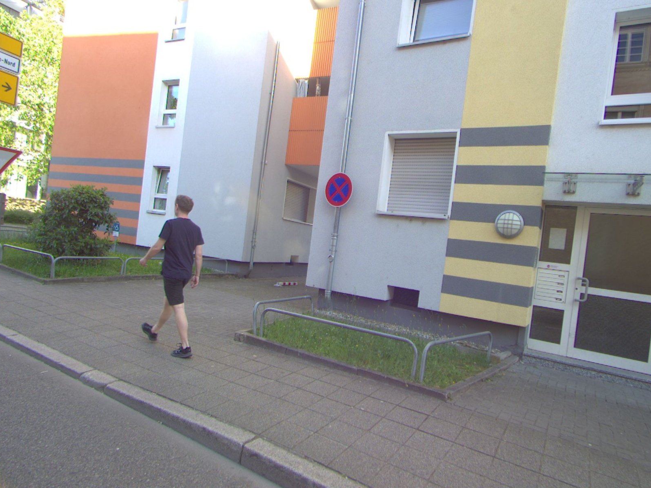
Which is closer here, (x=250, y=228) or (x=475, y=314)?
(x=475, y=314)

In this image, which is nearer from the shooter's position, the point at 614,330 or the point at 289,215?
the point at 614,330

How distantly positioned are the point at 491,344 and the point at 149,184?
39.8ft

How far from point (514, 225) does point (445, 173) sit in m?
1.50

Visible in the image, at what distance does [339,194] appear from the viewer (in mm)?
7145

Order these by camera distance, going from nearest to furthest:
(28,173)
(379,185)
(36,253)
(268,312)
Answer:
(379,185), (268,312), (36,253), (28,173)

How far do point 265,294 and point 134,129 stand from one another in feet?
28.0

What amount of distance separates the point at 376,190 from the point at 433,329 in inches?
96.5

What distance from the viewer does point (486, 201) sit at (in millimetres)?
5950

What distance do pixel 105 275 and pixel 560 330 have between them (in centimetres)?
904

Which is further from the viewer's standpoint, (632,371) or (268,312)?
(268,312)

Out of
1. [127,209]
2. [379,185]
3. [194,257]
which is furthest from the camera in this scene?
[127,209]

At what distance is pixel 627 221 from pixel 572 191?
5.36 feet

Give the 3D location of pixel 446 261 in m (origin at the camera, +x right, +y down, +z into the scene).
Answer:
(1.90, 0.27, 6.22)

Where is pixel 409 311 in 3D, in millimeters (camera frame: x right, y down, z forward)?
(1425, 1091, 6680)

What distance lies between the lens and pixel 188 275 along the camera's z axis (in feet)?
15.1

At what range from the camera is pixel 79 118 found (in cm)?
1577

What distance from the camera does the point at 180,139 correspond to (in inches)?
525

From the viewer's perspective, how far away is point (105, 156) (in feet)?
49.2

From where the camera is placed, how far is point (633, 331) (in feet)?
17.2

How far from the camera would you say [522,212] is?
5680 millimetres

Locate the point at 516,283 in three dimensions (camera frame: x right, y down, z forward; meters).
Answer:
(2.76, 0.54, 5.65)

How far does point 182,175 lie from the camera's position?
1321cm
